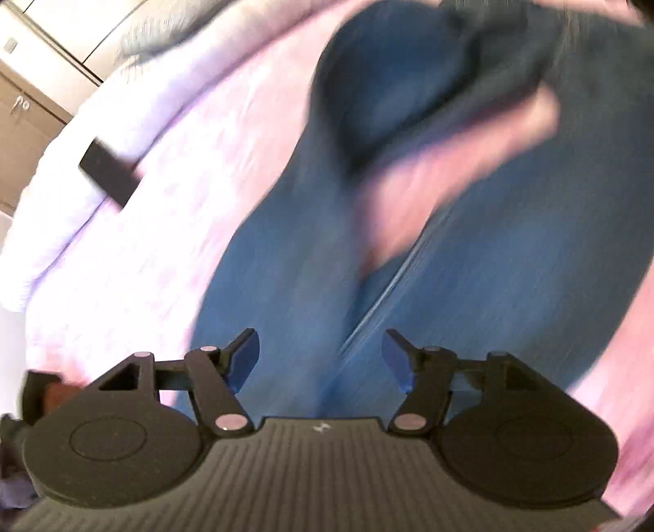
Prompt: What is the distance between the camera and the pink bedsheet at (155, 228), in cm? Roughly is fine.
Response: 35

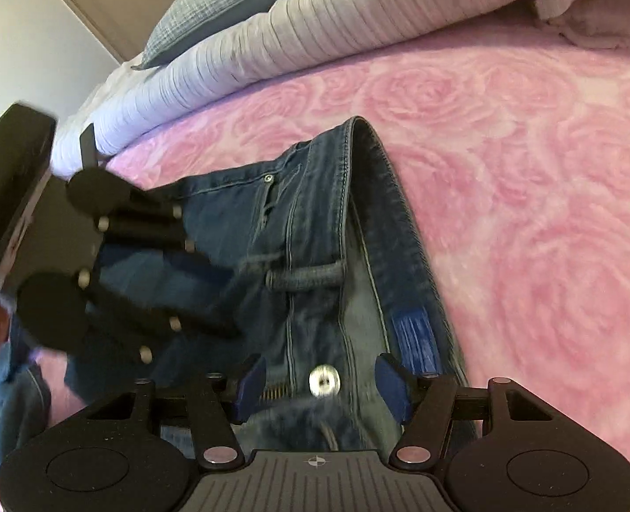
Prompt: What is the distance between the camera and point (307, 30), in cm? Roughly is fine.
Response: 35

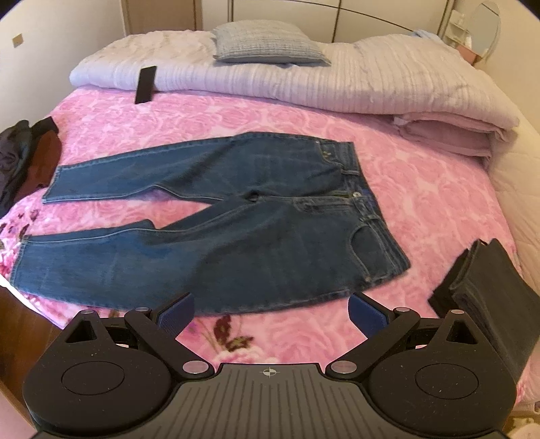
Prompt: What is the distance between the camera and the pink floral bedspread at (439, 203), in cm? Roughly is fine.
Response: 58

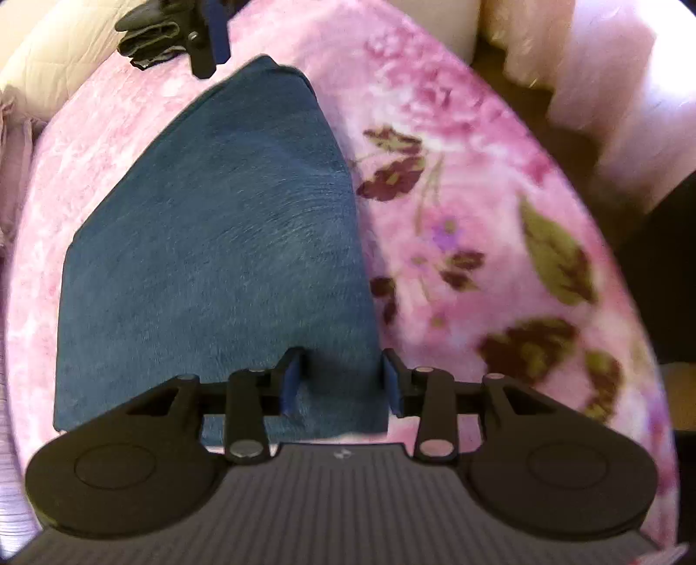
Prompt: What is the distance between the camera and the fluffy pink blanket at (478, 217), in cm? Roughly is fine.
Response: 19

